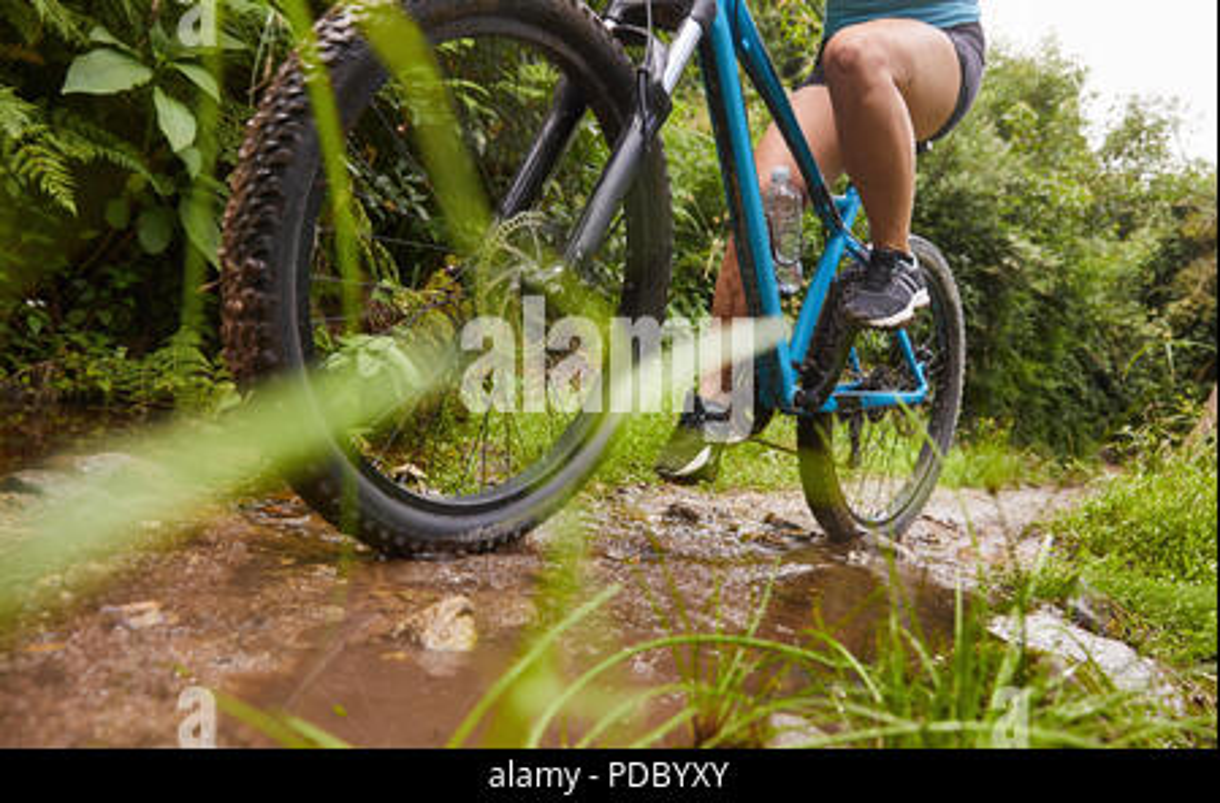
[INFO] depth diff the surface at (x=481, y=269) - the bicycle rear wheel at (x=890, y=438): -1.07 m
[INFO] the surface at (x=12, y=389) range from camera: 1.99 m
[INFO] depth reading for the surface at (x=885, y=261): 1.90 m
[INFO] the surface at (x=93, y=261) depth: 2.21 m
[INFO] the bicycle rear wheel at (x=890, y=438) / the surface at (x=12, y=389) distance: 1.90 m
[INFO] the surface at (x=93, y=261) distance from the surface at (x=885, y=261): 1.64 m
